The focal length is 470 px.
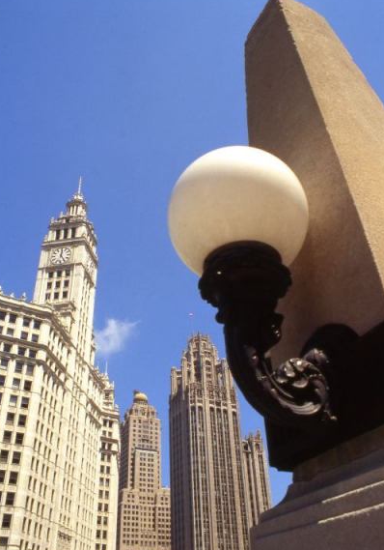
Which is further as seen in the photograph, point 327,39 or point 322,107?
point 327,39

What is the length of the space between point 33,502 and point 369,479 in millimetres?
53027

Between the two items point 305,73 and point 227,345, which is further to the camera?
point 305,73

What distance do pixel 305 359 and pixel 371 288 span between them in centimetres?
37

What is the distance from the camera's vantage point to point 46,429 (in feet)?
172

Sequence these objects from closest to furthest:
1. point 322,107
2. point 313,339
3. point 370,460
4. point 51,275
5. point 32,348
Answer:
point 370,460
point 313,339
point 322,107
point 32,348
point 51,275

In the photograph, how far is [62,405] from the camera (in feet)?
188

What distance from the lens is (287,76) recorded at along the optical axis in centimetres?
273

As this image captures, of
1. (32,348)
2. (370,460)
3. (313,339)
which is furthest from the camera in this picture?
(32,348)

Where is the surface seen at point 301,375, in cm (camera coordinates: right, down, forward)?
(40, 37, 173)

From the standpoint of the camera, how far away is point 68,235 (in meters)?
72.7

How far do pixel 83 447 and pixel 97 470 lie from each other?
8966mm

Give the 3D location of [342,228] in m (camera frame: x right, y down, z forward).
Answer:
(0.65, -0.20, 2.04)

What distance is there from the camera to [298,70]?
8.57ft

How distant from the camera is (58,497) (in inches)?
2069

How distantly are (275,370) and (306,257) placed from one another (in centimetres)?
71

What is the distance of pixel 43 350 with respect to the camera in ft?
175

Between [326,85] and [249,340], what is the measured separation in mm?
1549

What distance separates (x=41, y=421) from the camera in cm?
5076

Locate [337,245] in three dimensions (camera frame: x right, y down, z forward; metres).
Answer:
(0.63, -0.13, 2.05)

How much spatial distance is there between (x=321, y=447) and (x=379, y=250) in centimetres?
80

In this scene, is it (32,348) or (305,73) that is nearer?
(305,73)

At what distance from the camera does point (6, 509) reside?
4329cm
